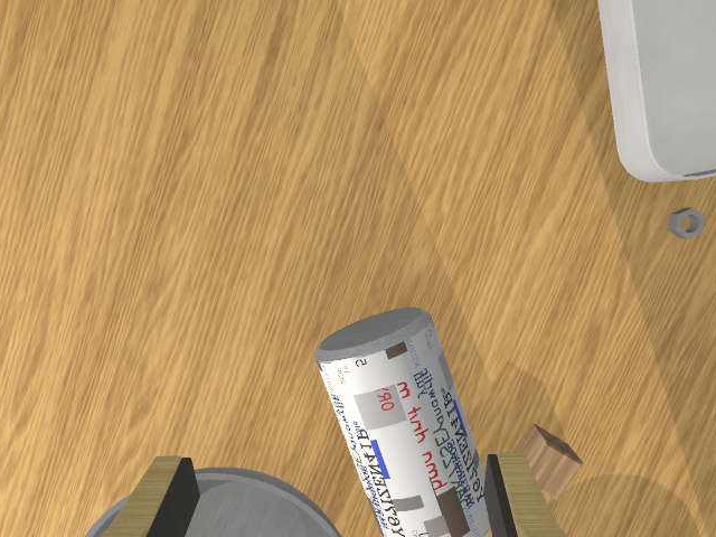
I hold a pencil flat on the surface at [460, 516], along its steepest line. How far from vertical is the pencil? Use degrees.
66°.

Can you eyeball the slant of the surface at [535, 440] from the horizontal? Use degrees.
90°.

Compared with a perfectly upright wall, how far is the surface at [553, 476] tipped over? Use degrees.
90°.

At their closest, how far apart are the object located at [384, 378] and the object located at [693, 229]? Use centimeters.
15 cm.

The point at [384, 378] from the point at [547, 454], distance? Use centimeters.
12 cm.

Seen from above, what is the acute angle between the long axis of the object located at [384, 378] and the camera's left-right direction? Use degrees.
71°.

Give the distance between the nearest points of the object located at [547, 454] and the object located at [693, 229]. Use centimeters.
14 cm.

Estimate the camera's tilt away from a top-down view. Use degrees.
7°.

